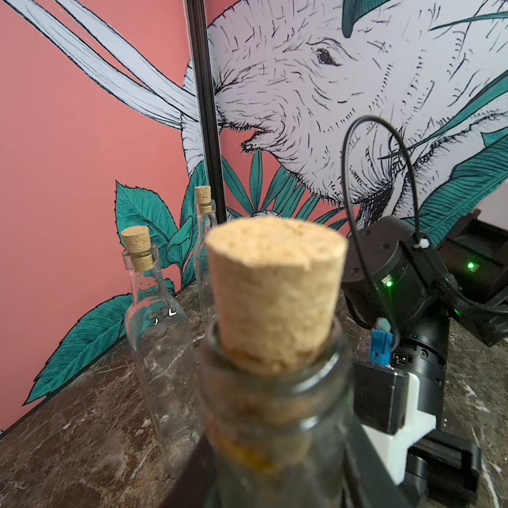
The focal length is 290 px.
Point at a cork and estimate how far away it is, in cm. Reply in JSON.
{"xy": [136, 233], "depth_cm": 24.5}
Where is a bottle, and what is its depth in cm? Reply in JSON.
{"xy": [159, 332], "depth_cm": 26.4}
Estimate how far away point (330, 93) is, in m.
0.646
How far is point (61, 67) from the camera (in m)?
0.450
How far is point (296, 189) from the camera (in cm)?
76.0
